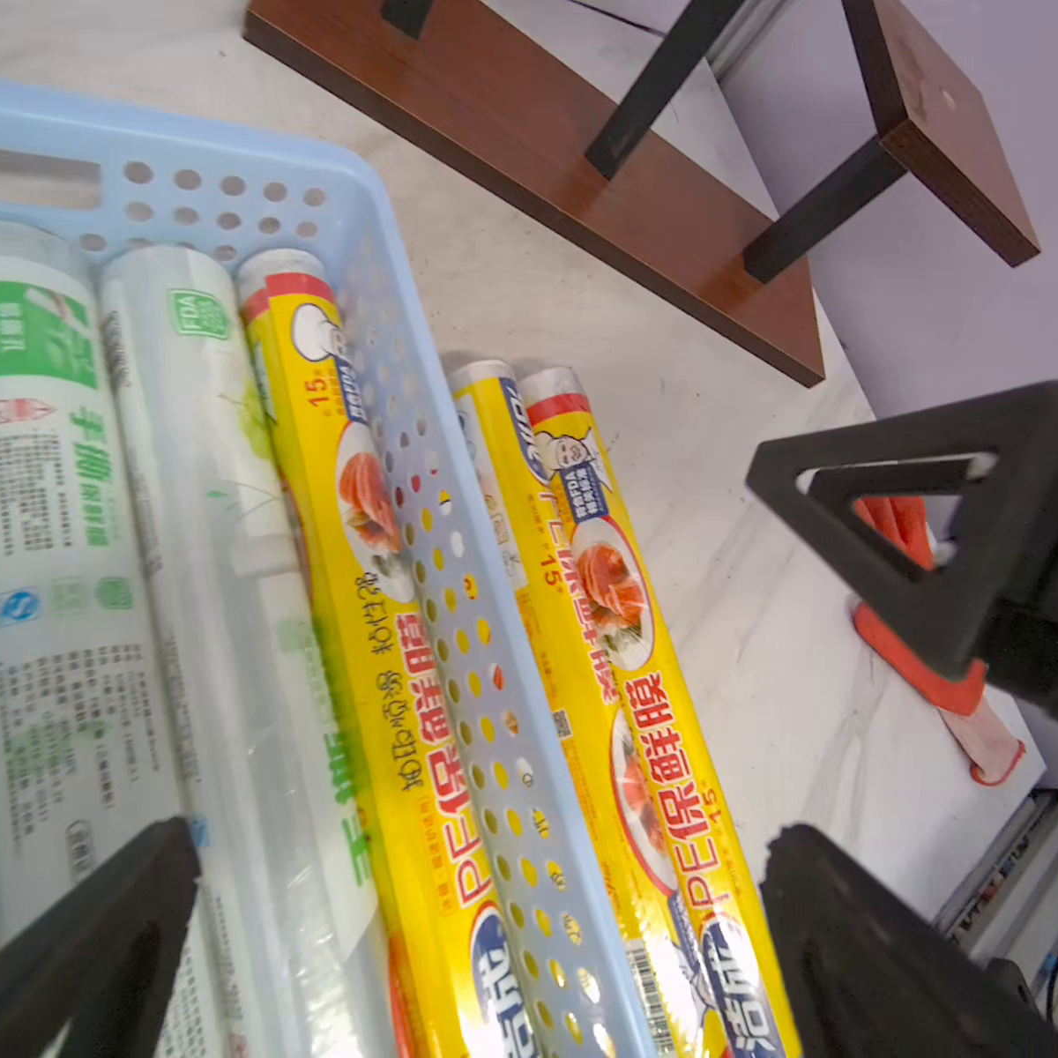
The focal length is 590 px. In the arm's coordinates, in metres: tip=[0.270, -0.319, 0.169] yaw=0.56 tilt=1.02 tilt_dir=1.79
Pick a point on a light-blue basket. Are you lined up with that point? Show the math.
Light-blue basket: pixel (282, 178)
Where the gripper would land if it went straight down: (325, 850)
Gap right in the picture: about -0.051 m
Gap up in the picture: about 0.205 m
Picture right, in the arm's axes = (cos(yaw), sin(yaw)) = (cos(0.56), sin(0.56)) = (0.847, 0.531)
Picture up, in the arm's axes = (-sin(yaw), cos(yaw)) = (-0.531, 0.847)
Move = gap right * picture right + gap up * picture up = -0.051 * (0.847, 0.531) + 0.205 * (-0.531, 0.847) = (-0.152, 0.147) m
New position = tip + move = (0.270, -0.319) + (-0.152, 0.147) = (0.118, -0.172) m
Distance to move = sqrt((-0.152)^2 + 0.147^2) = 0.211 m
Lined up (within 0.02 m)? 0.211 >= 0.02, so no
